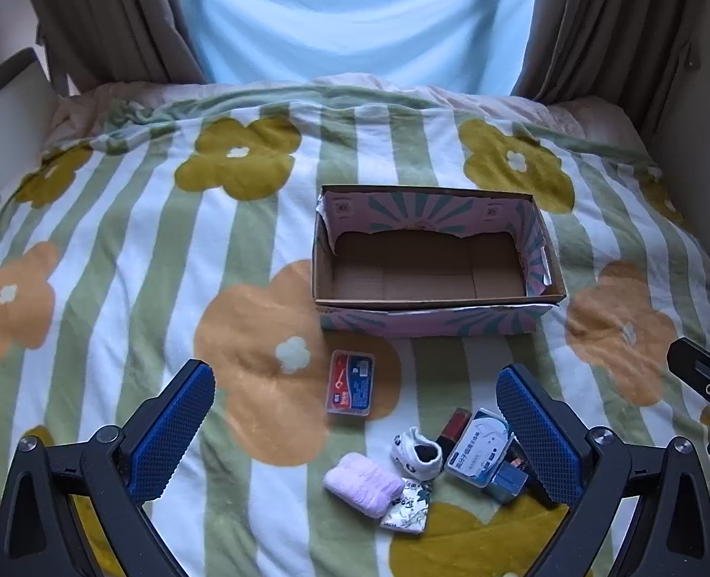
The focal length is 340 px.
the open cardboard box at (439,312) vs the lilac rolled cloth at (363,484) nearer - The lilac rolled cloth
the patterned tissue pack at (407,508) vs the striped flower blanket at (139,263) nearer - The patterned tissue pack
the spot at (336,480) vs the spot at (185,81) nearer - The spot at (336,480)
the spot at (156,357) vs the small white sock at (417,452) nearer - The small white sock at (417,452)
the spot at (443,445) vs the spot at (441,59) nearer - The spot at (443,445)
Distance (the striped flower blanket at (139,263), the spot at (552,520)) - 0.701 metres
